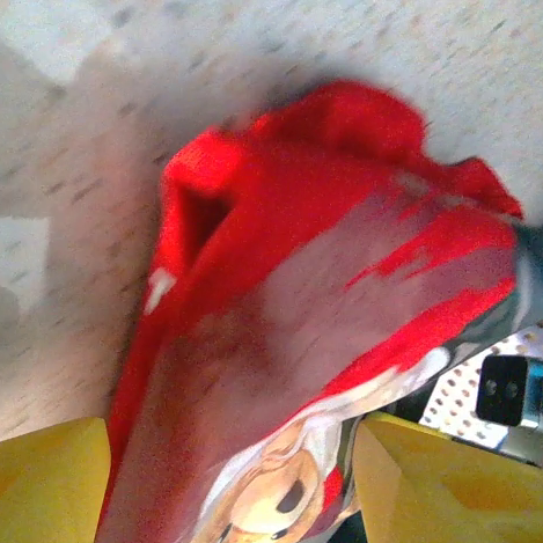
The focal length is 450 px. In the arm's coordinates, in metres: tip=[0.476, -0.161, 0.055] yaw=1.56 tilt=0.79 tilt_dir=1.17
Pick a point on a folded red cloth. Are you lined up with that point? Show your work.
Folded red cloth: at (316, 266)
Going straight down, the gripper lands at: (193, 404)
Error right in the picture: about 0.034 m
Error up in the picture: about 0.022 m
Picture right, in the arm's axes = (cos(yaw), sin(yaw)) = (cos(1.56), sin(1.56)) = (0.011, 1.000)
Picture up, in the arm's axes = (-sin(yaw), cos(yaw)) = (-1.000, 0.011)
Move = error right * picture right + error up * picture up = 0.034 * (0.011, 1.000) + 0.022 * (-1.000, 0.011) = (-0.022, 0.034) m
Goal = tip + move = (0.476, -0.161) + (-0.022, 0.034) = (0.454, -0.127) m
Length of the move = sqrt((-0.022)^2 + 0.034^2) = 0.040 m
Lined up (within 0.02 m)? 0.040 >= 0.02, so no
